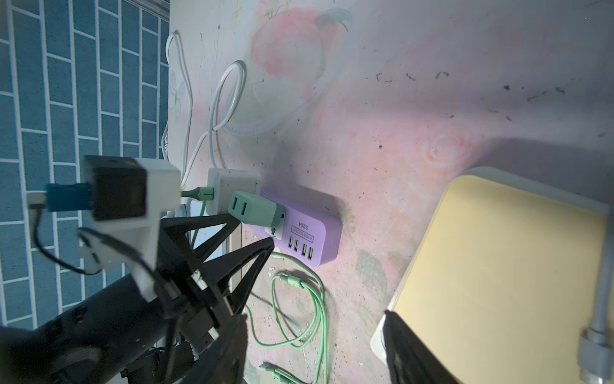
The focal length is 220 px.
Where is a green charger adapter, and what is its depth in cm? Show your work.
Location: (252, 208)
Endpoints: (229, 202), (281, 218)
Span in the image = sqrt((281 - 229)^2 + (218 - 202)^2) = 54 px
Actual span ≈ 6.1 cm
Distance = focal length * actual span / span in the image = 220 * 6.1 / 54 = 24.9 cm
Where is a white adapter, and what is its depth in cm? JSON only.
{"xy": [227, 180], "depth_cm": 24.4}
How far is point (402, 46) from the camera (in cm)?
19.6
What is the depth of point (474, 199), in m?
0.140
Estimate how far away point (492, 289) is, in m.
0.135
